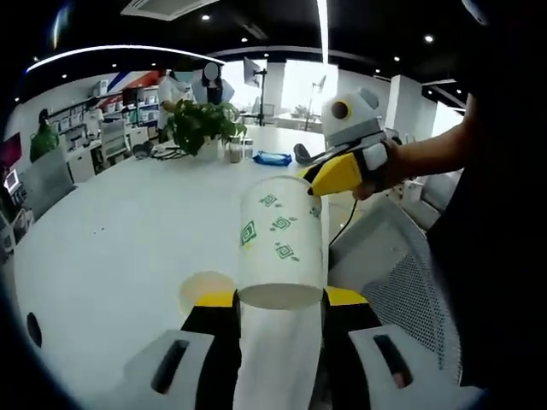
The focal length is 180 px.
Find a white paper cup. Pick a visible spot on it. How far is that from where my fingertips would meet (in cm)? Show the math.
Where the fingertips would meet: pixel (274, 274), depth ≈ 12.4 cm
White paper cup: pixel (282, 277), depth ≈ 9.1 cm
Ahead = object depth − fingertip depth = 9.1 − 12.4 = -3.3 cm
Right of the fingertips ≈ 0.5 cm
Down from the fingertips ≈ -1.2 cm
Straight-line distance = √(ahead² + right² + down²) = √((-3.3)² + 0.5² + (-1.2)²) = 3.5 cm
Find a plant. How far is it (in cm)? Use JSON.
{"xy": [197, 124], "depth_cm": 62.8}
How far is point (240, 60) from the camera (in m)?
4.306
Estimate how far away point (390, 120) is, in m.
3.849
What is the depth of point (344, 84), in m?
4.345
